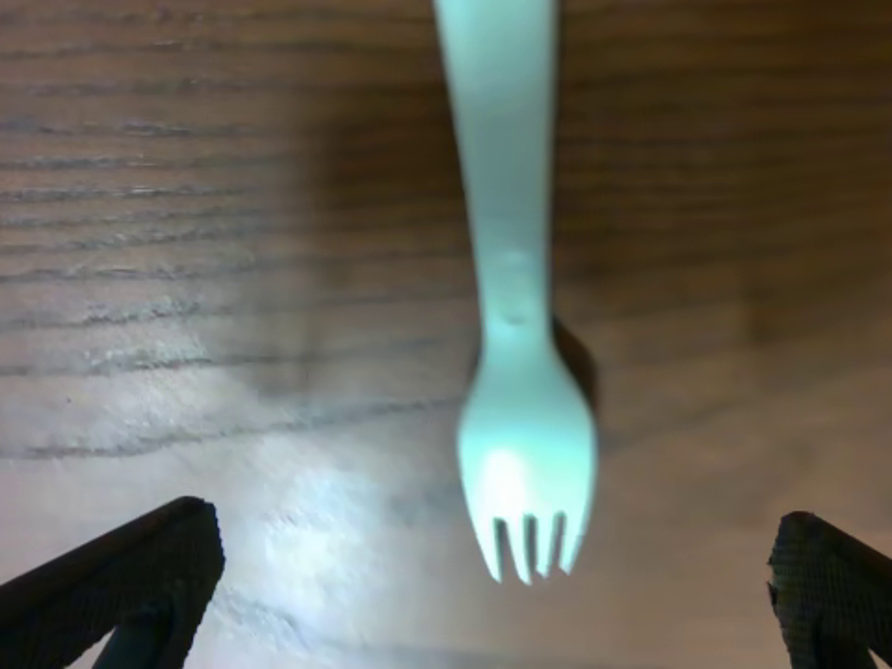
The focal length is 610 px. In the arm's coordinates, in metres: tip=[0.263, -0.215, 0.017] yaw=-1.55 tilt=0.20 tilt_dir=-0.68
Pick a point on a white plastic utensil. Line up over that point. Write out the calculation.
White plastic utensil: pixel (526, 424)
Where the gripper would land: (474, 473)
Gap right in the picture ≈ 0.010 m
Gap up in the picture ≈ 0.011 m
Picture right, in the arm's axes = (cos(yaw), sin(yaw)) = (cos(-1.55), sin(-1.55)) = (0.021, -1.000)
Picture up, in the arm's axes = (-sin(yaw), cos(yaw)) = (1.000, 0.021)
Move = gap right * picture right + gap up * picture up = 0.010 * (0.021, -1.000) + 0.011 * (1.000, 0.021) = (0.011, -0.010) m
Target = tip + move = (0.263, -0.215) + (0.011, -0.010) = (0.274, -0.225) m
Distance to move = sqrt(0.011^2 + (-0.010)^2) = 0.015 m
Lined up before the move (within 0.02 m)? 0.015 < 0.02, so yes
